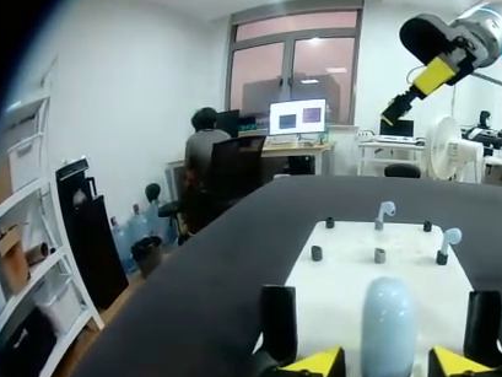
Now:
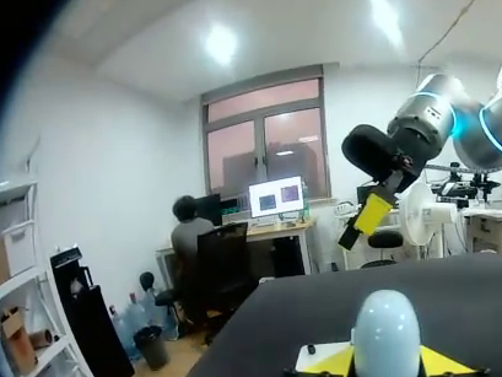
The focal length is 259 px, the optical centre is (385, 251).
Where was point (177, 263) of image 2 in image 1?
[186, 174]
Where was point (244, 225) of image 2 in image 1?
[261, 139]
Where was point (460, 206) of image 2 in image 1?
[485, 153]
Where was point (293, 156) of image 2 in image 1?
[318, 85]
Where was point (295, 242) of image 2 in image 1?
[310, 163]
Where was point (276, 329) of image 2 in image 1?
[288, 212]
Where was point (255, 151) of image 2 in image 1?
[282, 72]
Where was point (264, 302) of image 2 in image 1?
[277, 193]
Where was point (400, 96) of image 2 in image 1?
hidden
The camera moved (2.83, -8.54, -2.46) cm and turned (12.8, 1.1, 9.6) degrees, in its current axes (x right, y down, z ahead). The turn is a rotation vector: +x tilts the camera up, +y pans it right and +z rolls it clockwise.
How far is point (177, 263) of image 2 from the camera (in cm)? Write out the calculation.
Match in image 1: (186, 174)
Lens distortion: too large to triangulate
Depth ~ 144.9 cm
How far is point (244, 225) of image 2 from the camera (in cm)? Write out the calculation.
Match in image 1: (261, 139)
Lens distortion: too large to triangulate
Depth ~ 159.8 cm
